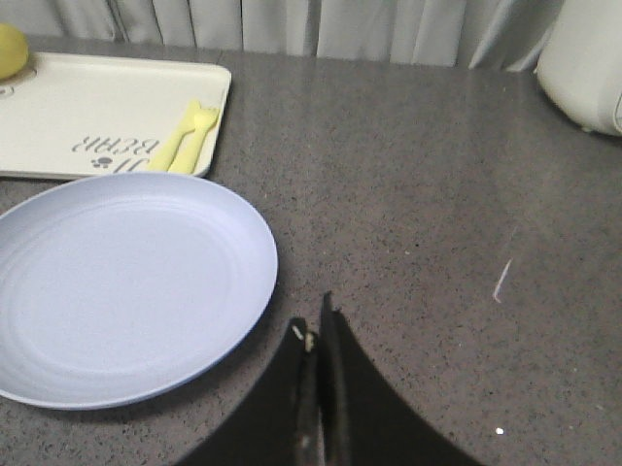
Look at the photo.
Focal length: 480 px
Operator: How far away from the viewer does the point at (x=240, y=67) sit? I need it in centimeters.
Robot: 68.0
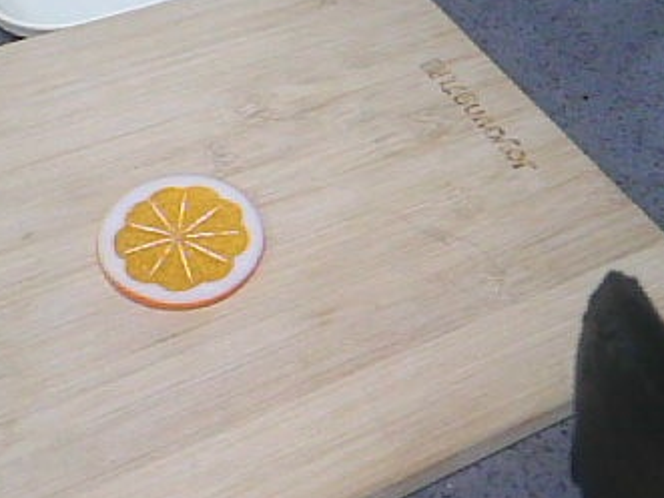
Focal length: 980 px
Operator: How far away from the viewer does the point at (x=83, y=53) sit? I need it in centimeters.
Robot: 40.2
